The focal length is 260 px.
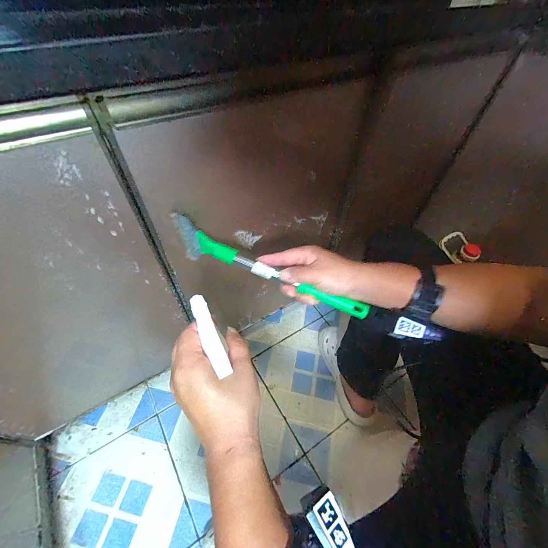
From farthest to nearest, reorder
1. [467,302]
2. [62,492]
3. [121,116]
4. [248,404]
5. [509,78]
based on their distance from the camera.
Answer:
1. [62,492]
2. [509,78]
3. [467,302]
4. [121,116]
5. [248,404]

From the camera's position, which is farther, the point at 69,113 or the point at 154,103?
the point at 154,103

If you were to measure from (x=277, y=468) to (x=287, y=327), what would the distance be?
392 millimetres

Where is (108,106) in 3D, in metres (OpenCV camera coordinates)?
(-0.167, -0.169, 0.264)

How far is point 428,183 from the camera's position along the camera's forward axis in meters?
0.708

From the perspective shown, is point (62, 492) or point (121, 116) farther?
point (62, 492)

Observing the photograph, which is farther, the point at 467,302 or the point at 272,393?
the point at 272,393

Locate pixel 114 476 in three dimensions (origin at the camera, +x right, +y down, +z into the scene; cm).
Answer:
(-38.9, 49.5, 64.1)

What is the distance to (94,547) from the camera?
0.568 m

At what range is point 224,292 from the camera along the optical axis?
0.767 meters

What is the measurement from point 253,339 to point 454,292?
0.642 metres

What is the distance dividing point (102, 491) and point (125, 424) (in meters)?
0.140

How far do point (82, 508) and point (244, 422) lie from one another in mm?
682

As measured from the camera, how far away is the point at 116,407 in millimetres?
729

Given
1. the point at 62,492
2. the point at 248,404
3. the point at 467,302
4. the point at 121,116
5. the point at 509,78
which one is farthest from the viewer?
the point at 62,492

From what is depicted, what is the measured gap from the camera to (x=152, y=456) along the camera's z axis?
26.52 inches

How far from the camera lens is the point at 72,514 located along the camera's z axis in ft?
1.956

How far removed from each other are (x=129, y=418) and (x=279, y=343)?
1.539 ft

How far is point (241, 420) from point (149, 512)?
61.9 centimetres

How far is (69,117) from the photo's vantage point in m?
0.253

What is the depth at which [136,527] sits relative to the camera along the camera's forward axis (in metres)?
0.594

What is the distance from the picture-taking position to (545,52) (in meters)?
0.543

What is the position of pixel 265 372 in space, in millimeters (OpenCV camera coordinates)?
(-27, 304, 810)
